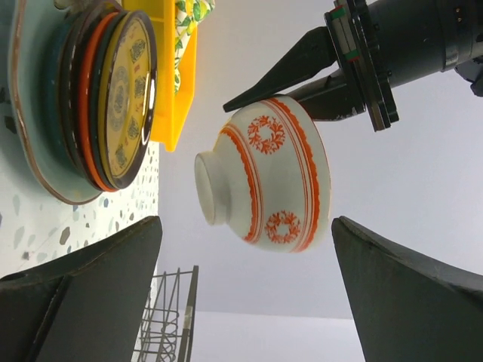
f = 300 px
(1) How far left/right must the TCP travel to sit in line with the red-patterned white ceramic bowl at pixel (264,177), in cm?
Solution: right 1.1cm
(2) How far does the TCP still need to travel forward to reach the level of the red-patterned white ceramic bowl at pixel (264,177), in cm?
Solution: 3.0cm
